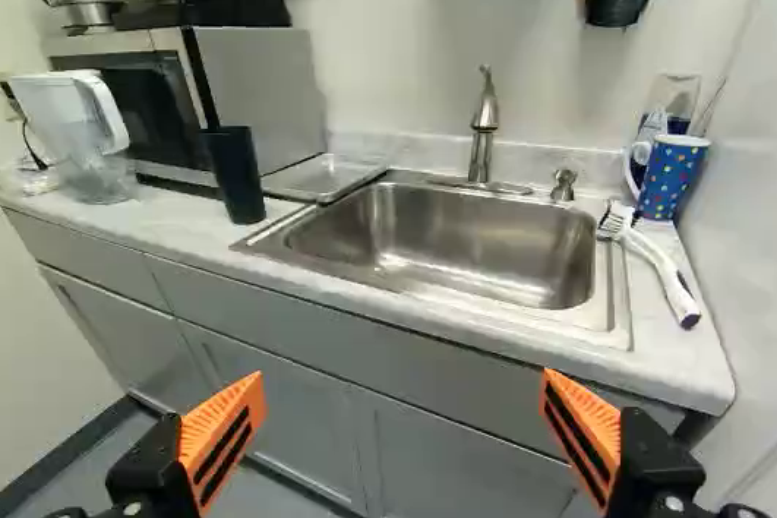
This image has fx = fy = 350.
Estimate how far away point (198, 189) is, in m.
0.854
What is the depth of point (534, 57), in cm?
74.4
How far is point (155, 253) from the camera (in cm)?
64.7
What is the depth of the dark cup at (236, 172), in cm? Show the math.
True size: about 7.6 cm
Edge pixels: (215, 177), (258, 167)
Size in the image = sqrt((258 - 215)^2 + (177 - 167)^2) = 44 px
Distance from the camera = focal length * true size / size in the image = 350 * 7.6 / 44 = 60.5 cm
